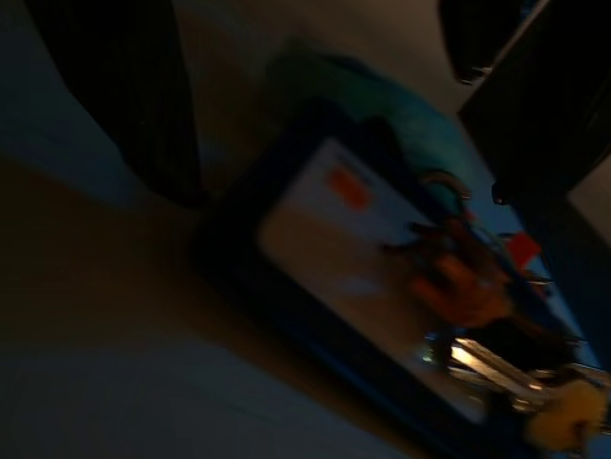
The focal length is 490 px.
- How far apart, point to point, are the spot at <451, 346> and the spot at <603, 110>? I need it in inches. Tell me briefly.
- Straight line: 2.8 in.
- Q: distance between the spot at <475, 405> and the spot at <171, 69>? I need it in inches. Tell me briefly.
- Estimated: 4.0 in.
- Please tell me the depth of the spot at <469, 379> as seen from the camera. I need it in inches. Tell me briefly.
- About 4.8 in.
